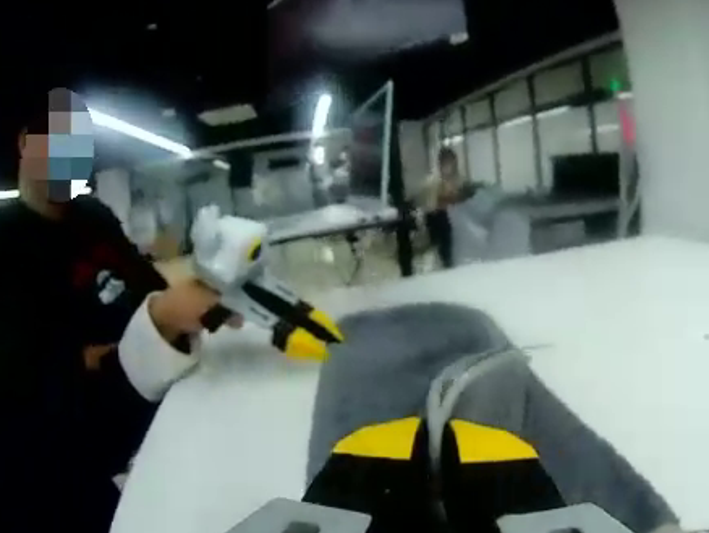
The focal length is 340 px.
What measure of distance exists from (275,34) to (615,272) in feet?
3.35

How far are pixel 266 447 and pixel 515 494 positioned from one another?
9.08 inches

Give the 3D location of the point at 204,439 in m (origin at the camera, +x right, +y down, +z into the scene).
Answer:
(-0.139, 0.148, 0.255)

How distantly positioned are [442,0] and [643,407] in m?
0.64

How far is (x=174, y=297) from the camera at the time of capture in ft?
1.18

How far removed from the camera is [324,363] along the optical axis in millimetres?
353

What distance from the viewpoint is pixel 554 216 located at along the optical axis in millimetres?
1950

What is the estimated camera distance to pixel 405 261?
83.4cm

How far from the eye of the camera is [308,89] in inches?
30.04

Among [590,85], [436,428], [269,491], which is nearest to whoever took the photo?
[436,428]

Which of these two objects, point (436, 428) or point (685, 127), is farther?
point (685, 127)

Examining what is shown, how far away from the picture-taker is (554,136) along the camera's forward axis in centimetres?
334.5

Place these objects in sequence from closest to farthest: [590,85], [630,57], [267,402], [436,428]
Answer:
[436,428] < [267,402] < [630,57] < [590,85]

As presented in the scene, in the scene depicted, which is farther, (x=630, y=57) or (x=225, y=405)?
(x=630, y=57)

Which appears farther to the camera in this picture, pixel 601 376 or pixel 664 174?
pixel 664 174

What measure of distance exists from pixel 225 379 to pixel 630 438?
15.32 inches

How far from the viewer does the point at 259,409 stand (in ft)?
0.97

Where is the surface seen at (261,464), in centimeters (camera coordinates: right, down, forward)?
(-7.7, 14.6, 22.1)

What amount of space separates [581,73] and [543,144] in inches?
42.24

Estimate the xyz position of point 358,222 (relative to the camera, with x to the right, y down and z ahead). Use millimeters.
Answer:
(7, -77, 609)

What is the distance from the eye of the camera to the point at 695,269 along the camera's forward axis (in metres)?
0.42

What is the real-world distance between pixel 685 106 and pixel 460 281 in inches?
96.32

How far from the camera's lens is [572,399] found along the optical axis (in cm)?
22.6
